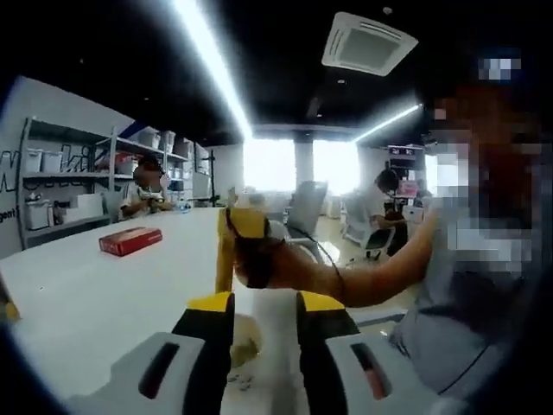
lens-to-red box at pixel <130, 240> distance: 487 mm
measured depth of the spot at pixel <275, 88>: 2868 mm
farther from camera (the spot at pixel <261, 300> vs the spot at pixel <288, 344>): the spot at pixel <261, 300>
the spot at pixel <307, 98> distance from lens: 3208 mm
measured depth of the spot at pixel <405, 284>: 289 mm
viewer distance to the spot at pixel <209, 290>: 325 mm
